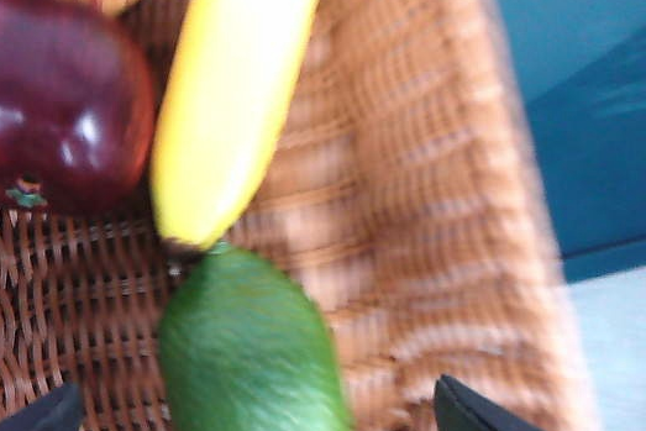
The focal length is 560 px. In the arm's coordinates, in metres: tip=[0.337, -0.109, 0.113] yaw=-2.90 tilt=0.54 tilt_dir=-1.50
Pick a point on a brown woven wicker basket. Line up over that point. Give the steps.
Brown woven wicker basket: pixel (411, 211)
Where the gripper would land: (254, 389)
Gap right in the picture ≈ 0.057 m
Gap up in the picture ≈ 0.057 m
Picture right, in the arm's axes = (cos(yaw), sin(yaw)) = (cos(-2.90), sin(-2.90)) = (-0.971, -0.239)
Picture up, in the arm's axes = (-sin(yaw), cos(yaw)) = (0.239, -0.971)
Move = gap right * picture right + gap up * picture up = 0.057 * (-0.971, -0.239) + 0.057 * (0.239, -0.971) = (-0.042, -0.069) m
Target = tip + move = (0.337, -0.109) + (-0.042, -0.069) = (0.295, -0.178) m
Length of the move = sqrt((-0.042)^2 + (-0.069)^2) = 0.081 m
Lined up before moving (within 0.02 m)? 0.081 >= 0.02, so no
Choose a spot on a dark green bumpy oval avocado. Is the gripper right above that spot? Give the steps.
Dark green bumpy oval avocado: pixel (258, 395)
Where the gripper would land: (254, 389)
Gap right in the picture ≈ 0.002 m
Gap up in the picture ≈ -0.001 m
Picture right, in the arm's axes = (cos(yaw), sin(yaw)) = (cos(-2.90), sin(-2.90)) = (-0.971, -0.239)
Picture up, in the arm's axes = (-sin(yaw), cos(yaw)) = (0.239, -0.971)
Move = gap right * picture right + gap up * picture up = 0.002 * (-0.971, -0.239) + (-0.001) * (0.239, -0.971) = (-0.002, 0.000) m
Target = tip + move = (0.337, -0.109) + (-0.002, 0.000) = (0.335, -0.109) m
Length of the move = sqrt((-0.002)^2 + 0.000^2) = 0.002 m
Lined up (within 0.02 m)? 0.002 < 0.02, so yes
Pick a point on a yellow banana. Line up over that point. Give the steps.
Yellow banana: pixel (227, 99)
Where the gripper would land: (254, 389)
Gap right in the picture ≈ -0.007 m
Gap up in the picture ≈ 0.085 m
Picture right, in the arm's axes = (cos(yaw), sin(yaw)) = (cos(-2.90), sin(-2.90)) = (-0.971, -0.239)
Picture up, in the arm's axes = (-sin(yaw), cos(yaw)) = (0.239, -0.971)
Move = gap right * picture right + gap up * picture up = -0.007 * (-0.971, -0.239) + 0.085 * (0.239, -0.971) = (0.027, -0.081) m
Target = tip + move = (0.337, -0.109) + (0.027, -0.081) = (0.364, -0.190) m
Length of the move = sqrt(0.027^2 + (-0.081)^2) = 0.085 m
Lined up before moving (within 0.02 m)? 0.085 >= 0.02, so no
